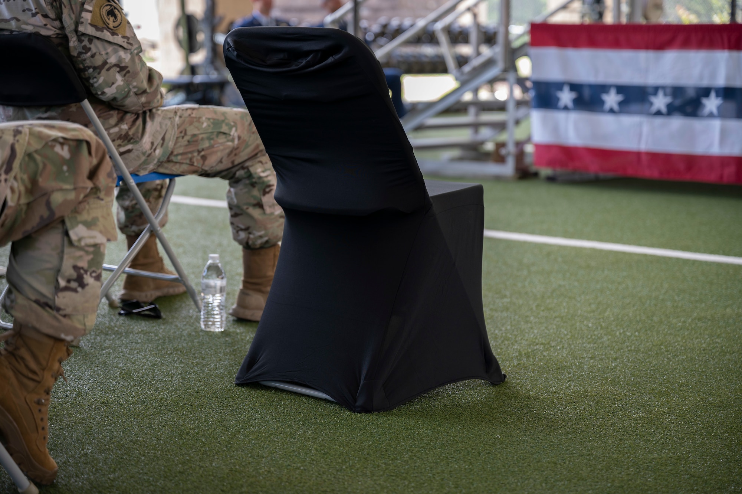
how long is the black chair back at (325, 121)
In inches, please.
About 19.4 in, I think.

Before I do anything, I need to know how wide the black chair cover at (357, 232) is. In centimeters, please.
Just about 45.8 cm.

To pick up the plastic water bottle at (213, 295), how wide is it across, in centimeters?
Somewhere near 6.5 cm.

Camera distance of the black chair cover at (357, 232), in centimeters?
About 245.4 cm from the camera.

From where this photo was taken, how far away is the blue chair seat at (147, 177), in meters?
I'd say 2.930 m.

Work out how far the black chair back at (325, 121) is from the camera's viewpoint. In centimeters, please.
238.3 cm from the camera.

